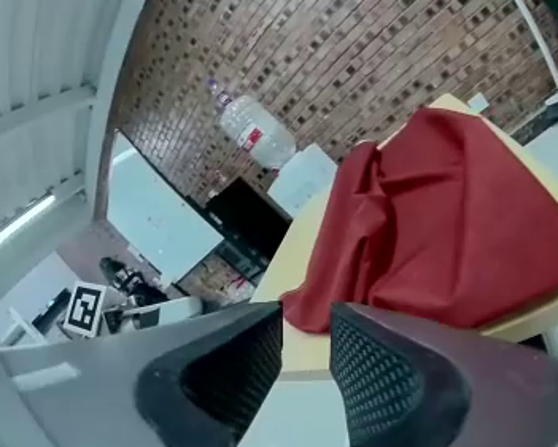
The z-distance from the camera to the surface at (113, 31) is 145 cm.
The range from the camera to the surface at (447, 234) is 21 cm.
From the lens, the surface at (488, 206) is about 15 cm away.
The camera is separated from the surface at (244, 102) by 119 cm.
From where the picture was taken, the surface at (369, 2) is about 84 cm away.
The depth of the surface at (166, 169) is 214 cm.
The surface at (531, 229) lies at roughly 12 cm from the camera.
